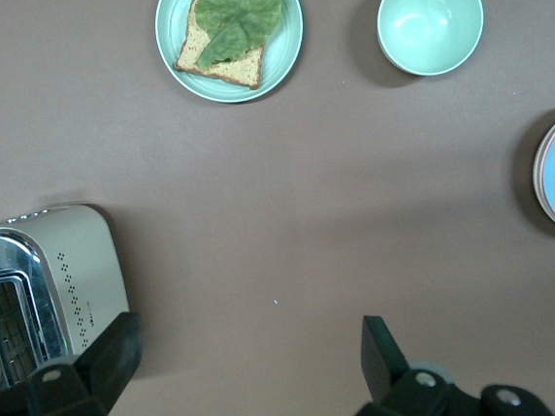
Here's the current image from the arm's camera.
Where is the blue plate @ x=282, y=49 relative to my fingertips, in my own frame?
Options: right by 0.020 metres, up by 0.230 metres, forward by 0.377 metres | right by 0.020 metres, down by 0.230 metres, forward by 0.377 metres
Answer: right by 0.020 metres, up by 0.230 metres, forward by 0.377 metres
